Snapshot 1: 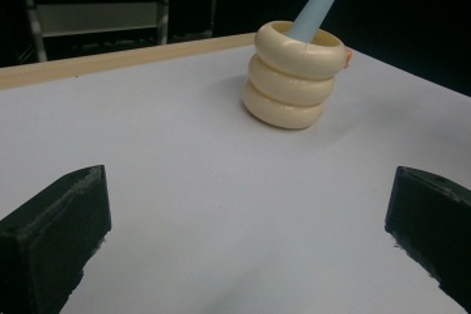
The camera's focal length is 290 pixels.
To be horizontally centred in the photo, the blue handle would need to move left.
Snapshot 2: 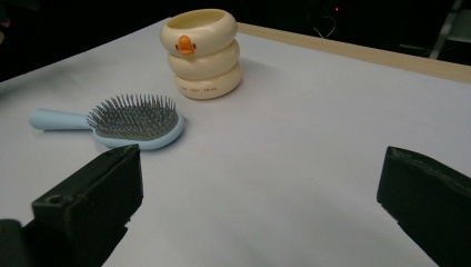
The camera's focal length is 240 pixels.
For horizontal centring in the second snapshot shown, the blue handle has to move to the right.
